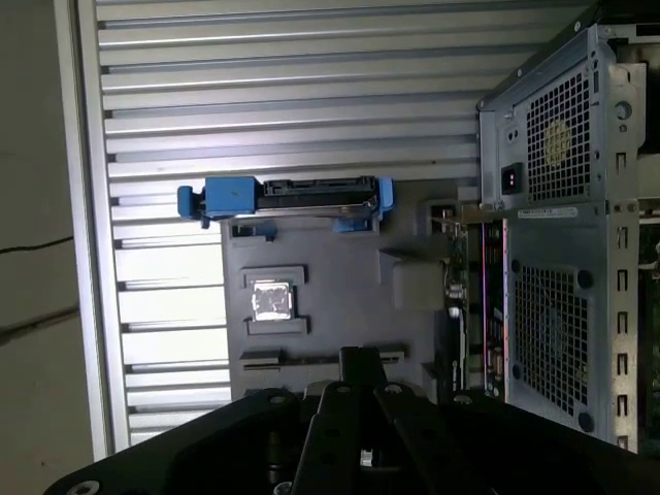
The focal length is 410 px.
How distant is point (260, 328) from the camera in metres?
0.363

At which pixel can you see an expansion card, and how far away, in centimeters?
(485, 290), 36.5 centimeters

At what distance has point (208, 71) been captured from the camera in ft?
1.202

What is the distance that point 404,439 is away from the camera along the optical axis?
88mm

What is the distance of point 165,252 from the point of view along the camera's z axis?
37.4cm

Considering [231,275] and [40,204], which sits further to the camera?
[40,204]

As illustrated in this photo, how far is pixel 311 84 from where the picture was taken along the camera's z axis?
368 millimetres

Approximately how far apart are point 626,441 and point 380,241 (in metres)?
0.221

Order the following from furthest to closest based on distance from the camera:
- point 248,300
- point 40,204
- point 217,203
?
point 40,204
point 248,300
point 217,203

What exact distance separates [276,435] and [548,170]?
10.46 inches

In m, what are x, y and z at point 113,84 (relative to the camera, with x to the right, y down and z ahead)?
(-0.197, -0.153, 0.366)

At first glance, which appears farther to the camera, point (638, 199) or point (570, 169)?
point (570, 169)

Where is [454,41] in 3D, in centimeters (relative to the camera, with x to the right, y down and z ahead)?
(11.2, -19.1, 36.7)

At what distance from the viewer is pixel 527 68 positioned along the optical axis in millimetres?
275

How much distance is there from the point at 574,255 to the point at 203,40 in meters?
0.346

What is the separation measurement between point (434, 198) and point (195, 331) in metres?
0.253

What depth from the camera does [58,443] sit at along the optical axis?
1207 mm

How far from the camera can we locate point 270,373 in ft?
1.206
